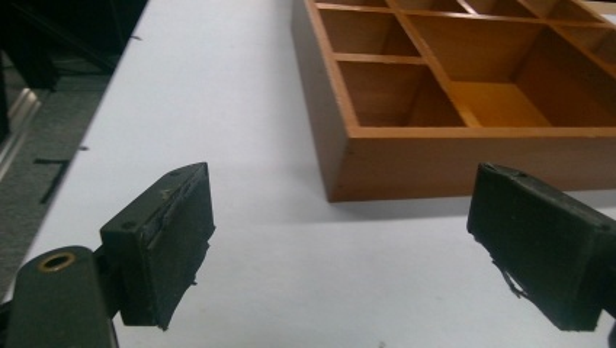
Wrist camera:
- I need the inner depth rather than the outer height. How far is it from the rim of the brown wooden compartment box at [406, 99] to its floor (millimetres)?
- 49 mm.
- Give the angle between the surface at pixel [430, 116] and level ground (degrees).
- 89 deg.
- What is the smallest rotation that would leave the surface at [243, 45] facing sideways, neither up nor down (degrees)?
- 90 deg.
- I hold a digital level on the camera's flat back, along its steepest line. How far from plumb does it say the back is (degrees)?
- 50 deg.
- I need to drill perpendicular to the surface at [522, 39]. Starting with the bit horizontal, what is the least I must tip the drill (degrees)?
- 5 deg.
